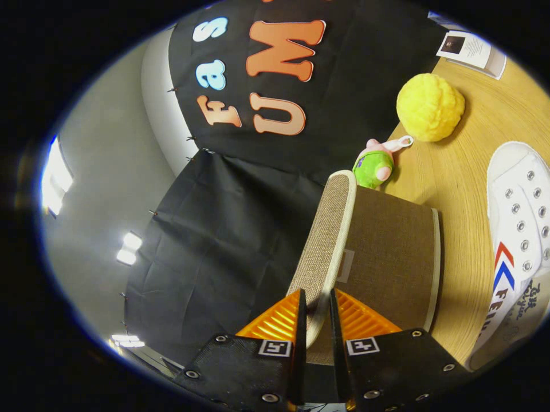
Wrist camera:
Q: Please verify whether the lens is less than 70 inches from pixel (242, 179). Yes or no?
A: yes
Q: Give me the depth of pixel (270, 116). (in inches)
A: Somewhere near 35.5 inches.
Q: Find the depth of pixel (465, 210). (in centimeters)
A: Around 14.7 centimeters.
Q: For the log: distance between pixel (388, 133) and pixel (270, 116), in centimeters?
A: Best guess: 60.4 centimeters.
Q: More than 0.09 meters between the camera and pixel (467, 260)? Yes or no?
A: yes
